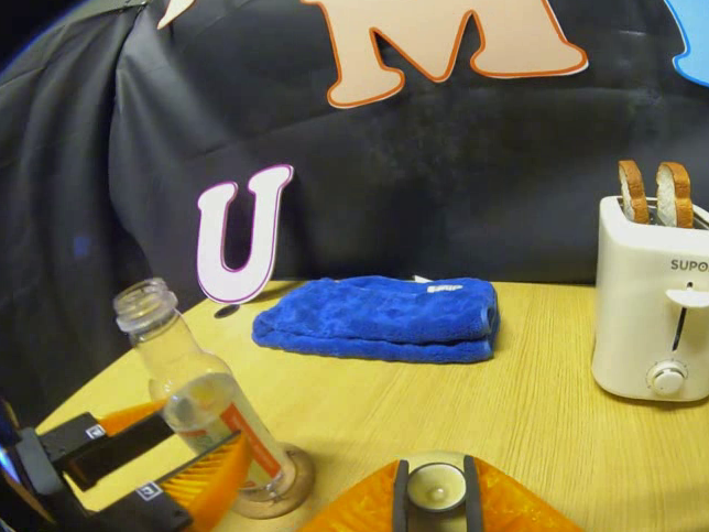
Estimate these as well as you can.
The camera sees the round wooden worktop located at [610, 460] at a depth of 0.164 metres.
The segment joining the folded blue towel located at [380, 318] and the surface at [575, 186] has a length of 0.347 metres.
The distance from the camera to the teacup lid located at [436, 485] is 0.112 metres.
